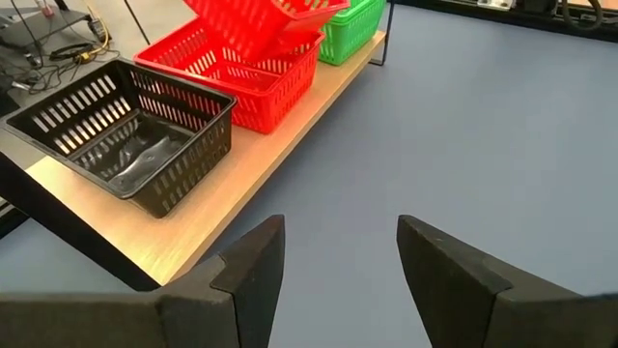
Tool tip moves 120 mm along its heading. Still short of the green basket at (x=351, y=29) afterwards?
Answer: Yes
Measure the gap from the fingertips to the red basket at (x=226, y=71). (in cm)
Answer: About 31.1 cm
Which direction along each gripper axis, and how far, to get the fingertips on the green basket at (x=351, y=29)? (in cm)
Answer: 3.1 cm right, 9.0 cm up and 27.2 cm forward
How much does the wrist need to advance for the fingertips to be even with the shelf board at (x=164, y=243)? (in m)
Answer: About 0.102 m
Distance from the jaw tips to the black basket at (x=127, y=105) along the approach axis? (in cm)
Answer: About 22.3 cm
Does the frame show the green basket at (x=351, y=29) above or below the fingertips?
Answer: Above
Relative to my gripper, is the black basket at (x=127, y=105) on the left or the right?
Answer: Left
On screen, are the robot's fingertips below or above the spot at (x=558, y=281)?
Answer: Above
